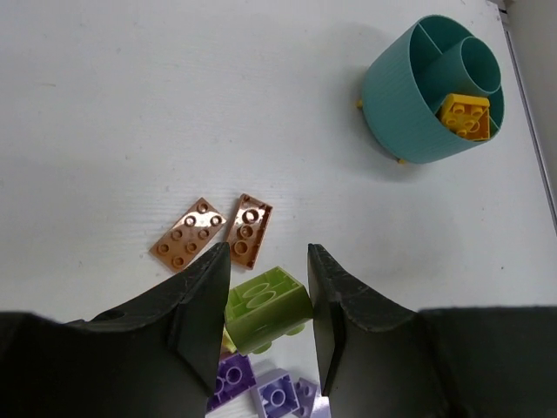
**Question:** Between the green brick at (270,306) and the small round teal plastic dish at (438,60), which one has the shorter length in reality?
**Answer:** green brick

**Question:** Horizontal direction for moving the green brick at (270,306) to the small round teal plastic dish at (438,60)? (left/right)
**Answer:** right

**Question:** Tell me if the small round teal plastic dish at (438,60) is up or down from the green brick at (270,306) in this photo.
**Answer:** up

**Question:** If a person carried the small round teal plastic dish at (438,60) to the green brick at (270,306), would they be moving it farther from the camera or closer to the camera?
**Answer:** closer

